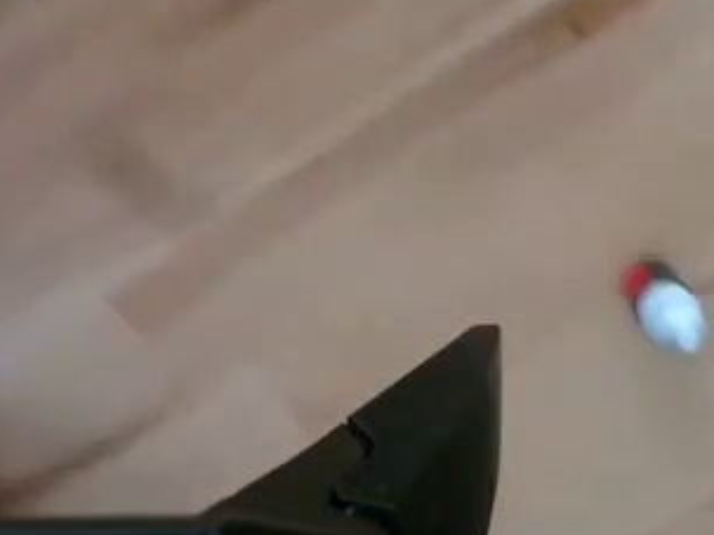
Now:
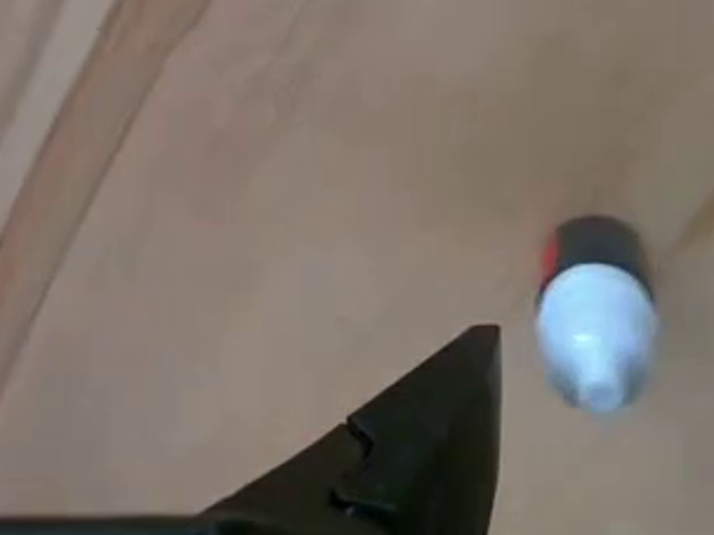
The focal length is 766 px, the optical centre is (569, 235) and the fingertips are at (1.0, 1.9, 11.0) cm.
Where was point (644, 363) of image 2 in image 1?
[696, 350]
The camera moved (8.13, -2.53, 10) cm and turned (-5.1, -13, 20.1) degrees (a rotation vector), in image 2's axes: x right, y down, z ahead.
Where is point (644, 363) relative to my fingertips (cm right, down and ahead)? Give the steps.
Same point in image 1: (696, 350)
Lens distortion: small
Corrected for the turn = (696, 350) rotated by (5.1, 13, -20.1) degrees = (903, 202)
Parallax in x = 903 - 644 = 259 px
Pixels from centre = 903 - 569 = 334 px
Depth = (focal length × move right - pixels from centre × move ahead) / parallax = (766 × 8.13 - 334 × 10) / 259 = (6227.58 - 3340) / 259 = 2887.58 / 259 = 11.1 cm
Right of the camera = (x - centre x) × depth / focal length = (644 - 569) × 11.1 / 766 = 1.1 cm
Down from the camera = (y - centre y) × depth / focal length = (363 - 235) × 11.1 / 766 = 1.9 cm
Offset = (right, down, depth) - fingertips = (1.1, 1.9, 11.1) - (1.0, 1.9, 11.0) = (0.1, 0.0, 0.1) cm
Between the fingers? yes
